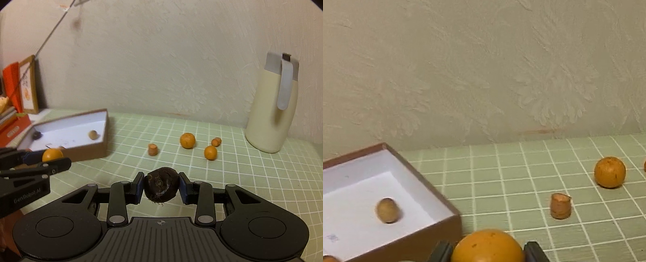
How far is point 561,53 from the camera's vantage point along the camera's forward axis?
1.731ft

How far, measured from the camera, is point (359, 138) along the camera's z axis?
558 millimetres

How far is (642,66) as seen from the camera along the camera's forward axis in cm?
54.0

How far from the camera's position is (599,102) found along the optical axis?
1.842 ft

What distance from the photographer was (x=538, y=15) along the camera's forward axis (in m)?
0.505

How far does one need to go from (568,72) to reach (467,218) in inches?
11.57

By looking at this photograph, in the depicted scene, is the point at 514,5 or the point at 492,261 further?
the point at 514,5

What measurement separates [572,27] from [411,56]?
9.88 inches

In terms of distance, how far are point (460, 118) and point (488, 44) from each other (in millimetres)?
127

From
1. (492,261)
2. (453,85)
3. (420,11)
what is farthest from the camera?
(453,85)

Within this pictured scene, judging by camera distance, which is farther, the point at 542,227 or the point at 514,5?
the point at 514,5

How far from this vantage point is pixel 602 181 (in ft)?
1.344

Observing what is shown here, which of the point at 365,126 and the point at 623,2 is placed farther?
the point at 365,126

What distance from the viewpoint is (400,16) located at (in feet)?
1.617

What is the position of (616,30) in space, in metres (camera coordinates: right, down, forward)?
(0.210, -0.167, 0.516)

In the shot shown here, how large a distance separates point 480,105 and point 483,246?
43.0cm

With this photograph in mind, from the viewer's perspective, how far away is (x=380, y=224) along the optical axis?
0.372 meters

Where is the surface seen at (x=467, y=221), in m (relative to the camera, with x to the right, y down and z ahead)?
(-0.019, 0.100, 0.376)

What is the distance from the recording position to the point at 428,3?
0.489m

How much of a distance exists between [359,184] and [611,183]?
33.6 cm

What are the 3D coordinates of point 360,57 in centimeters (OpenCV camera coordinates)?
(-19.2, -11.7, 51.1)

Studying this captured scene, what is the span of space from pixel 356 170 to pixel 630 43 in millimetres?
465

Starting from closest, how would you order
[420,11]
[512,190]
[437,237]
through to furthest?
[437,237]
[512,190]
[420,11]
